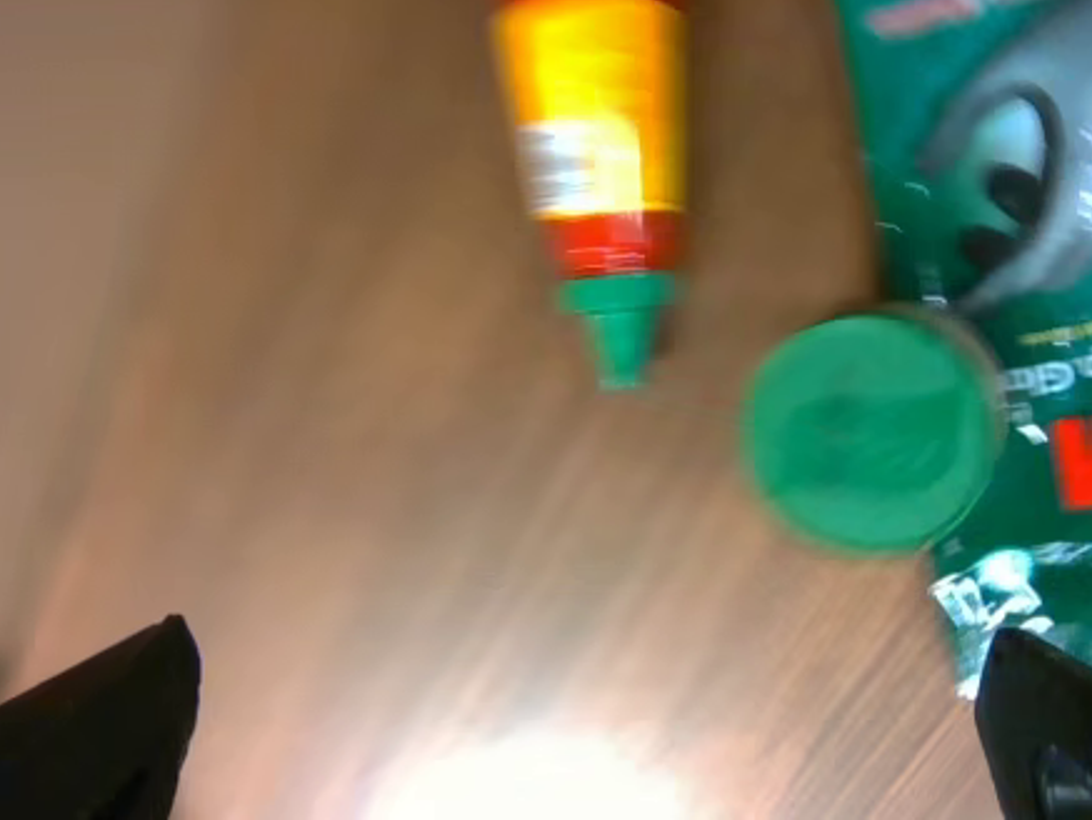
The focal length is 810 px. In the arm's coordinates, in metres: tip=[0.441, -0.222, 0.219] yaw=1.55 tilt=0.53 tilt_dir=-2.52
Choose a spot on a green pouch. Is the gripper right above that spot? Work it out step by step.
Green pouch: pixel (1090, 58)
Going straight down, the gripper lands at: (761, 483)
Offset right in the image ≈ 0.098 m
Offset up in the image ≈ 0.136 m
Image right, in the arm's axes = (cos(yaw), sin(yaw)) = (cos(1.55), sin(1.55)) = (0.021, 1.000)
Image up, in the arm's axes = (-sin(yaw), cos(yaw)) = (-1.000, 0.021)
Move = offset right × image right + offset up × image up = 0.098 × (0.021, 1.000) + 0.136 × (-1.000, 0.021) = (-0.134, 0.101) m
Target = tip + move = (0.441, -0.222) + (-0.134, 0.101) = (0.307, -0.121) m
Distance to move = √((-0.134)² + 0.101²) = 0.168 m
Lined up (within 0.02 m)? 0.168 ≥ 0.02, so no
